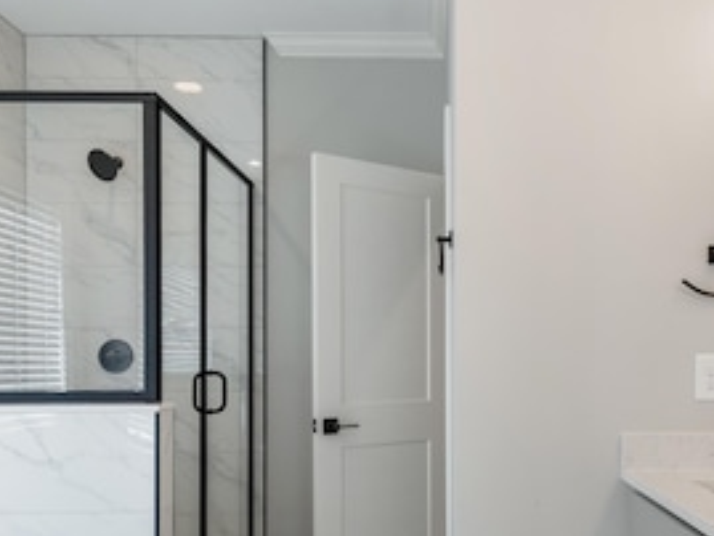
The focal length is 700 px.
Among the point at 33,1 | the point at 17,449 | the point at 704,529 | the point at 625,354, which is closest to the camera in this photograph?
the point at 704,529

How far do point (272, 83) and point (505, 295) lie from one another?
7.21ft

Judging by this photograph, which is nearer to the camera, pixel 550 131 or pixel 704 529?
pixel 704 529

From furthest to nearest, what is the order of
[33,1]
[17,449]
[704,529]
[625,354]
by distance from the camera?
[33,1]
[17,449]
[625,354]
[704,529]

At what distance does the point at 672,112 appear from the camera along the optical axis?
6.10ft

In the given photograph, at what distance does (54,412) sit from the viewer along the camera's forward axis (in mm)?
2320

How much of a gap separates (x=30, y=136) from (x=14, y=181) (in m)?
0.17

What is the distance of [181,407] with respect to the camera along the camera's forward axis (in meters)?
2.67

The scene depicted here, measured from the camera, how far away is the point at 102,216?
271 cm

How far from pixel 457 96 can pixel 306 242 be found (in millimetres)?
1718

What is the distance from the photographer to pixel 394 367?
3068mm

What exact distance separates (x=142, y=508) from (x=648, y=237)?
172 cm

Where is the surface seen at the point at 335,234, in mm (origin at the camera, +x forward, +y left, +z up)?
(2995, 63, 119)

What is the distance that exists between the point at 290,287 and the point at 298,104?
35.2 inches

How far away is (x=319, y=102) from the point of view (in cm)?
364

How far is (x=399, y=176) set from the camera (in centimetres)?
318

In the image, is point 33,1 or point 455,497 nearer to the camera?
point 455,497

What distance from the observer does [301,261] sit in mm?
3547

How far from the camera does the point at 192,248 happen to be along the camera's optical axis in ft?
9.54

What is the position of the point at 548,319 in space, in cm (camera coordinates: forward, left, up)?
(183, -52, -14)

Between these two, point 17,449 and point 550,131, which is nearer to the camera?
point 550,131

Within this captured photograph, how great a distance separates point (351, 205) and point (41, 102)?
1.15 m

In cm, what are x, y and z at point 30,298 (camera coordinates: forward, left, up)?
(267, 112, -13)
